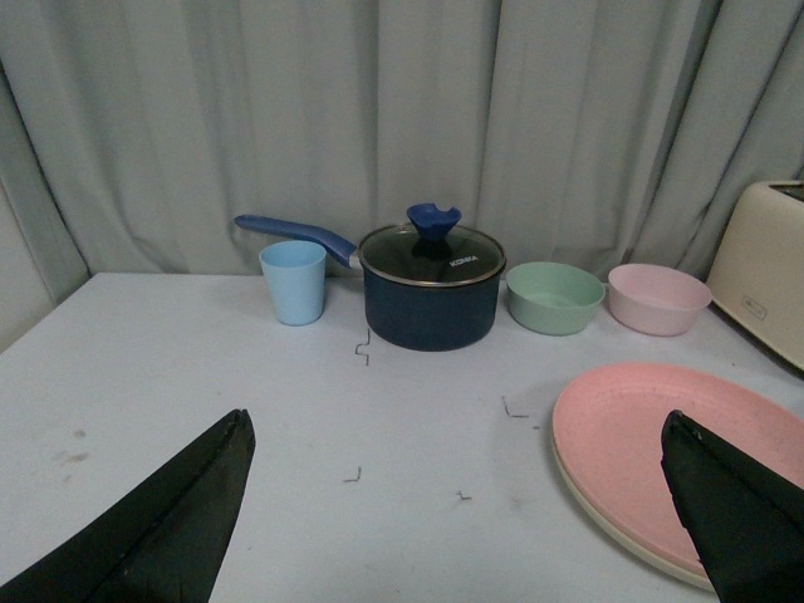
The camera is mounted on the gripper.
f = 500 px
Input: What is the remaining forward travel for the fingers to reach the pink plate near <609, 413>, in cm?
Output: 27.6 centimeters
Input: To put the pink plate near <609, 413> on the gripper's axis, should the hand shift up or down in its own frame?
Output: down
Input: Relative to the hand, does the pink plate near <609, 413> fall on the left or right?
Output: right
